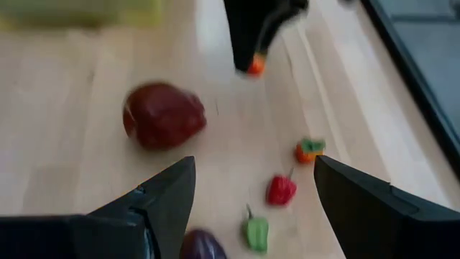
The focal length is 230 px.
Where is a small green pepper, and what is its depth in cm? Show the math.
Location: (255, 232)
Edge pixels: (245, 228), (268, 230)
Size in the image = √((268 - 245)² + (230 - 228)²) = 23 px
Physical size ≈ 2.3 cm
Distance = focal length · physical size / size in the image = 230 · 2.3 / 23 = 23.0 cm
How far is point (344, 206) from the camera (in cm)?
8.0
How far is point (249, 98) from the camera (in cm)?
32.9
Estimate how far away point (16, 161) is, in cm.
24.9
